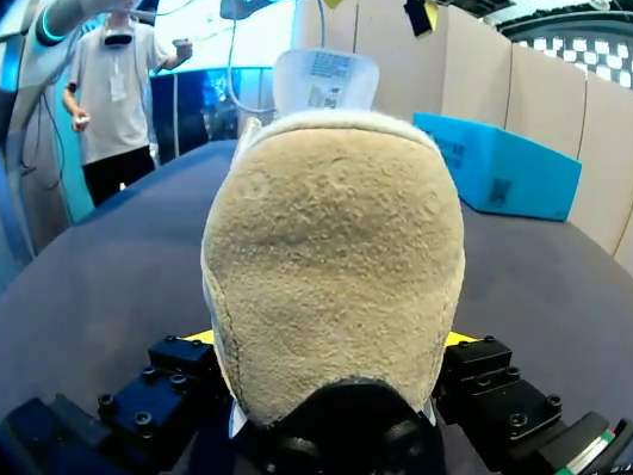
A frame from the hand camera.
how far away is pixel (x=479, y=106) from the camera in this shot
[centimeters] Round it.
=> Approx. 149 cm.
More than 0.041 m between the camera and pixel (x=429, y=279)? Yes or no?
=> Yes.
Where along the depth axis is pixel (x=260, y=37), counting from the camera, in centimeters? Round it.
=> Approx. 136 cm.
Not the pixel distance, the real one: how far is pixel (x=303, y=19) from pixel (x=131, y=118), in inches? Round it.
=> Approx. 59 in.
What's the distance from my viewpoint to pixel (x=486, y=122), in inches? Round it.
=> Approx. 62 in.
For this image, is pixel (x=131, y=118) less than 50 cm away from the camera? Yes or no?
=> No.
